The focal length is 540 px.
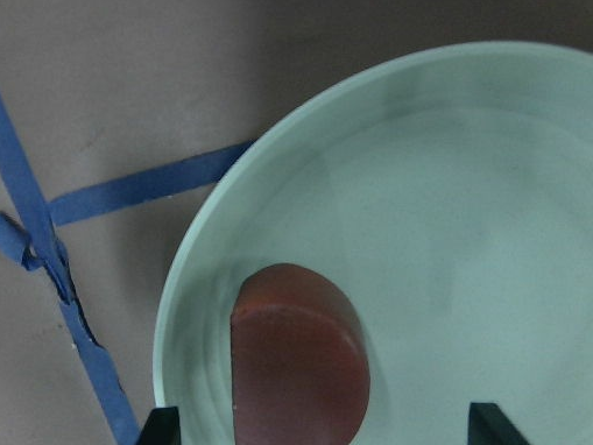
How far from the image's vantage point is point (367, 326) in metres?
0.19

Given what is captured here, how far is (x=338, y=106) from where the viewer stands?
0.15 m

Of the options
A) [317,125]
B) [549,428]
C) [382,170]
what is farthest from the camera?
[549,428]

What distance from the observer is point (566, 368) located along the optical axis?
20.2 cm

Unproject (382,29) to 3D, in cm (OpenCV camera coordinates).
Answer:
(2.6, -5.9, 16.8)

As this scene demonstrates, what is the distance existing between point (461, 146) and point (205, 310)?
0.318ft

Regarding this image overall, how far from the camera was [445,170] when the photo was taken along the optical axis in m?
0.18

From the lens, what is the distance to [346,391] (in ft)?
0.51

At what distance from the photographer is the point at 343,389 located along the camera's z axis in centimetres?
15.6

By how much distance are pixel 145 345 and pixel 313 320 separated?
7.1 cm

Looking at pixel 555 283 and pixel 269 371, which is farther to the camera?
pixel 555 283

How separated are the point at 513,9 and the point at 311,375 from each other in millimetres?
127

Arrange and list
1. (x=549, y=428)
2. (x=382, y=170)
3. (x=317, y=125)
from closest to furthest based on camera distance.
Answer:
(x=317, y=125), (x=382, y=170), (x=549, y=428)

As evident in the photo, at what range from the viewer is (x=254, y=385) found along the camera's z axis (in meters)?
0.15

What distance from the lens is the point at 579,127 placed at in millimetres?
170

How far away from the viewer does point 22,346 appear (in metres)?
0.18

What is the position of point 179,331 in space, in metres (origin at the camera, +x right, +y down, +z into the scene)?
(-0.036, 0.033, 0.163)

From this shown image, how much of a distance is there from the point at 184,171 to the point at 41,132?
45 millimetres

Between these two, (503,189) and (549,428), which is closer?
(503,189)

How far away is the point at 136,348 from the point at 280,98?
0.10 m

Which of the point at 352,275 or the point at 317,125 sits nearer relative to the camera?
the point at 317,125

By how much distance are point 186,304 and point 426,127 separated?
92 mm

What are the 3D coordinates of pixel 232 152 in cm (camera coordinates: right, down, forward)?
(-2.0, -2.3, 17.2)
